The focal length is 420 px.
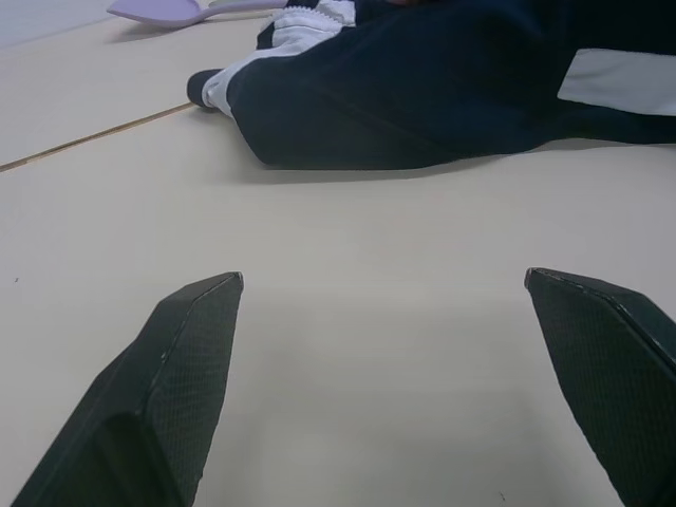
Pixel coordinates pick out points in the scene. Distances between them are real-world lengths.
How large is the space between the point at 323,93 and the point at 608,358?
0.16 meters

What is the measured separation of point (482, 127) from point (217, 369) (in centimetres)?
16.2

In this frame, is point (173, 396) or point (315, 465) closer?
point (173, 396)

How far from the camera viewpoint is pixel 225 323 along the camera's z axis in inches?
3.57

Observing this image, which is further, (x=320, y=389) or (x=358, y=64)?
(x=358, y=64)

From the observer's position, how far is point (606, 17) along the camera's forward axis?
172mm

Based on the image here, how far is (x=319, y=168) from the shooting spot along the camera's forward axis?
0.706ft

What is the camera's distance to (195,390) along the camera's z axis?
71mm

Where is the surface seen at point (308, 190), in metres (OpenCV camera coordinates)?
(-0.014, -0.032, 0.206)

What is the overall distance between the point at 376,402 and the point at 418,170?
122 millimetres

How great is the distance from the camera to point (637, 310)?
70 mm

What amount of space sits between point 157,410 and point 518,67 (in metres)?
0.20

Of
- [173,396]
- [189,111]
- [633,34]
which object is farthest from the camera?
[189,111]

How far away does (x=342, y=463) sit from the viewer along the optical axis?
0.10 metres

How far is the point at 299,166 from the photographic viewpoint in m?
0.22

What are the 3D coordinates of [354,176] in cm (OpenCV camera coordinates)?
(0.8, -3.9, 20.7)

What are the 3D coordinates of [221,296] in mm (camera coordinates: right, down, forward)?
(-25, 9, 89)

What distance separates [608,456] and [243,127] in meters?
0.20

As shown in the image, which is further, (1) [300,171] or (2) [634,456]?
(1) [300,171]

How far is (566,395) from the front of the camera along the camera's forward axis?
0.08 metres

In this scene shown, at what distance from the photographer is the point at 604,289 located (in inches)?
3.06

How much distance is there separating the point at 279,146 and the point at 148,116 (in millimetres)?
137

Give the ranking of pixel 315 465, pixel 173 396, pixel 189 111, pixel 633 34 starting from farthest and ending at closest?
pixel 189 111 > pixel 633 34 > pixel 315 465 > pixel 173 396
